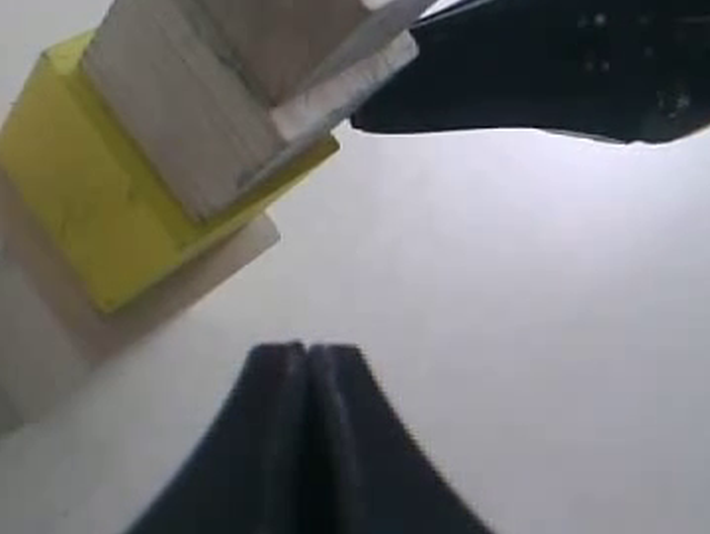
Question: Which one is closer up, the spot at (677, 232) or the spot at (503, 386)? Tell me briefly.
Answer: The spot at (503, 386) is in front.

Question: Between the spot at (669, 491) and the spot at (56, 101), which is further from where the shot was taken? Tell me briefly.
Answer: The spot at (669, 491) is the farther one.

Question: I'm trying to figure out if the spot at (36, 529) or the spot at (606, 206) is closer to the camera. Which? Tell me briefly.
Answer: Going with the spot at (36, 529).

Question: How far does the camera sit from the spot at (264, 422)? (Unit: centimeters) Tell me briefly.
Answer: Around 9.7 centimeters.

